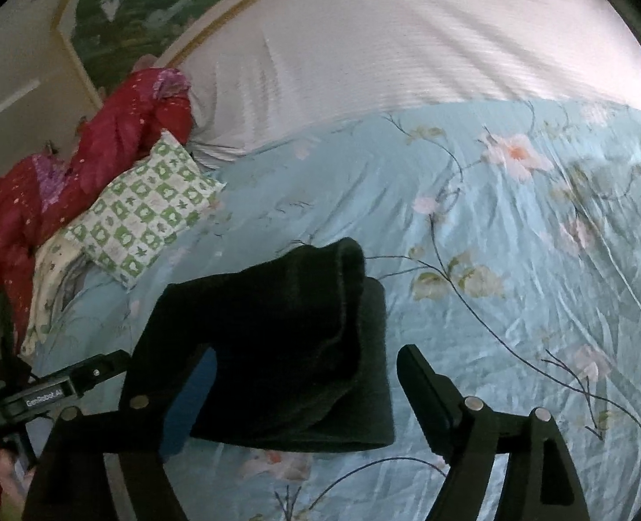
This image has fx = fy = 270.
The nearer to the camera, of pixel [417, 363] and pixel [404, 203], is pixel [417, 363].
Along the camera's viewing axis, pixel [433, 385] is 8.1 centimeters out.
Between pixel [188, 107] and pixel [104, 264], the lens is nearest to pixel [104, 264].
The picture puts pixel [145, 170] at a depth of 50.6 centimeters.
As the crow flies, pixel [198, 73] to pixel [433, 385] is 71.8 centimeters.
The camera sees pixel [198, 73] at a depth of 48.6 centimeters.
